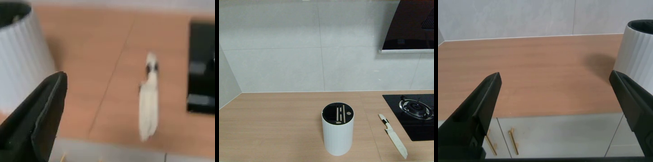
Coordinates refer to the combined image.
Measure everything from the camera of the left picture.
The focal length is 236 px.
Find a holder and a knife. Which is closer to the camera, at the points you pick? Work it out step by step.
Holder: at (3, 51), depth ≈ 41.7 cm
Knife: at (148, 98), depth ≈ 53.2 cm
Comparison: 41.7 < 53.2
Closer: holder
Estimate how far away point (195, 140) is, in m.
0.470
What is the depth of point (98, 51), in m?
0.680
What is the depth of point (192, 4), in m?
0.880
